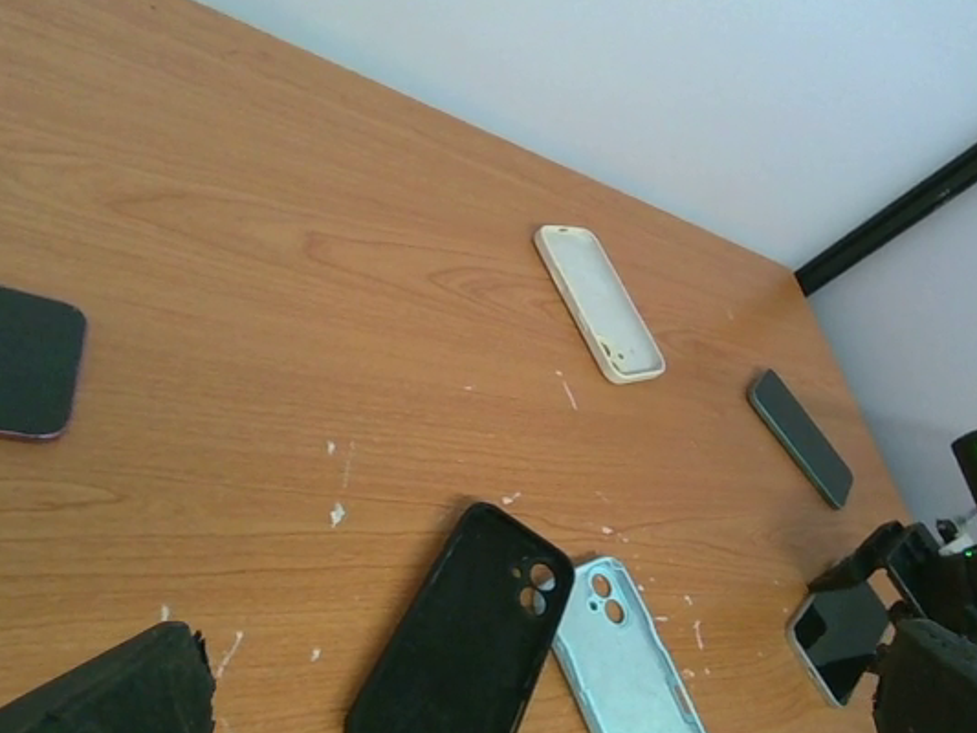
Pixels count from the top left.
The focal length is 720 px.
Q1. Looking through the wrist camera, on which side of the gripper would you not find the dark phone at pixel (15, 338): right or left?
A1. right

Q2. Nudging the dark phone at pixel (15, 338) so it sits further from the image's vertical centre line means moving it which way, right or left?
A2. left

